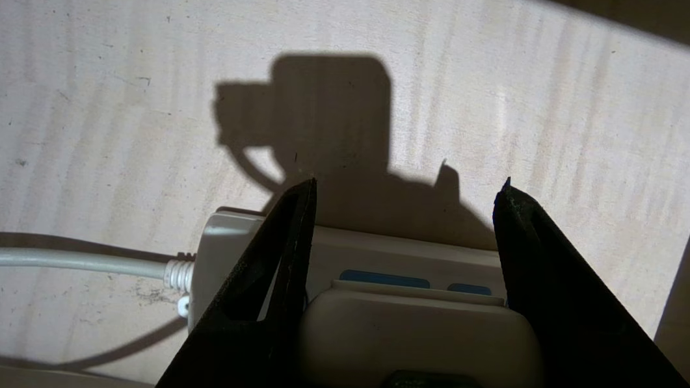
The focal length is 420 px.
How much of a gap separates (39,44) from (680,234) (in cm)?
27.4

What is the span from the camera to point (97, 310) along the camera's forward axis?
7.08 inches

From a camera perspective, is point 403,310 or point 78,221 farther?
point 78,221

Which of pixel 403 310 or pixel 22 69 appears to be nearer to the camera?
pixel 403 310

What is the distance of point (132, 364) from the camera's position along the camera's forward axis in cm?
18.8

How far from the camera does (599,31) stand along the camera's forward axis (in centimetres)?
17.1

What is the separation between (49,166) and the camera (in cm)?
16.7

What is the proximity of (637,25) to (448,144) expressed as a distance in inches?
3.70

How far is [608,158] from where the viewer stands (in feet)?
0.583

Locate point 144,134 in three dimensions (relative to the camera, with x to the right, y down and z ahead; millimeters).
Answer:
(-76, -22, 166)

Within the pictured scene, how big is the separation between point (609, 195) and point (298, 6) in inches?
6.00

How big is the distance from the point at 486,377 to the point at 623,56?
16.6cm

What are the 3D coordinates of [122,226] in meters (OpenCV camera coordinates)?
(-0.089, 0.013, 0.175)

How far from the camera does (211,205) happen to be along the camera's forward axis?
17.5 cm

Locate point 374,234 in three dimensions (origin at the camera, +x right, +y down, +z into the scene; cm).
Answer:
(1.3, 1.8, 18.6)

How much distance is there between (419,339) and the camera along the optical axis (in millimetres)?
72

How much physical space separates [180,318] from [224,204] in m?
0.053

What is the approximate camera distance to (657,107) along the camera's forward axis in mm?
177

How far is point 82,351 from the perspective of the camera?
7.29 inches

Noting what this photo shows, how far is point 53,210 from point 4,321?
0.172ft
